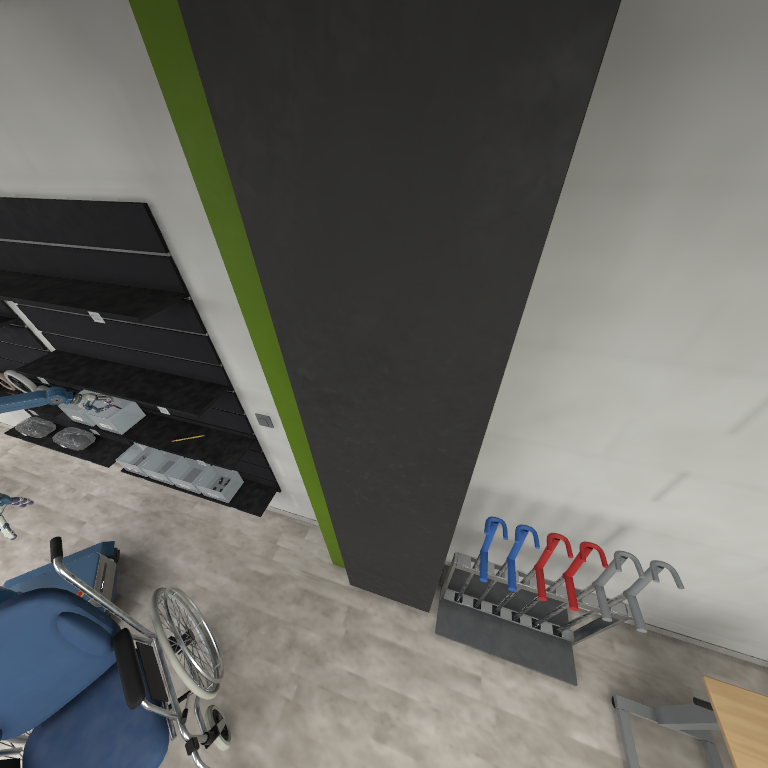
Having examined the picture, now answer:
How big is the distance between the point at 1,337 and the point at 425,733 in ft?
10.666

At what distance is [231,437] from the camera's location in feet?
5.490

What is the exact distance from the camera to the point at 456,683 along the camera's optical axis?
1595 mm

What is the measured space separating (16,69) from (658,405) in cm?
201.1

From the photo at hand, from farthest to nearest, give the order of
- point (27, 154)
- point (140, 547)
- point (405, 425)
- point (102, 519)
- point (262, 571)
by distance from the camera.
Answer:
point (102, 519) > point (140, 547) > point (262, 571) > point (27, 154) > point (405, 425)

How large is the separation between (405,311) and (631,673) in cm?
241.0

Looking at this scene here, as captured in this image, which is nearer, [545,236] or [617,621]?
[545,236]

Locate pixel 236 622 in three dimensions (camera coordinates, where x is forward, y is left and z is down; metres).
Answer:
(1.814, 0.911, 1.474)

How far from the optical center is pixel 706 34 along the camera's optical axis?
457 millimetres

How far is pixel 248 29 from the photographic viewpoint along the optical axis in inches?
15.09

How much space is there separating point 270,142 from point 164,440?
1757 mm

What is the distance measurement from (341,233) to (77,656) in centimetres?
180.8

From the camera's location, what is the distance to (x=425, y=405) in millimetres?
716

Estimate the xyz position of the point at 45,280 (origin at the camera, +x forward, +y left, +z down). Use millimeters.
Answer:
(1230, 1418, -434)

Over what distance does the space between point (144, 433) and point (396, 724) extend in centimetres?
205.9

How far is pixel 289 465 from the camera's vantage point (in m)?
1.779

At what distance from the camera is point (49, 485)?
8.409 ft

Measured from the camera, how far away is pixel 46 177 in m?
0.980

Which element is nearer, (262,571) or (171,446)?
(171,446)

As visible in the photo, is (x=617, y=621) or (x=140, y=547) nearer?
(x=617, y=621)

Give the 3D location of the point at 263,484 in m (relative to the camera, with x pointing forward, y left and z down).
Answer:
(2.020, 0.829, 0.692)

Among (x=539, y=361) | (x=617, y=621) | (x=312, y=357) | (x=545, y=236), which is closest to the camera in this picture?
(x=545, y=236)

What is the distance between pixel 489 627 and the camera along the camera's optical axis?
1749mm
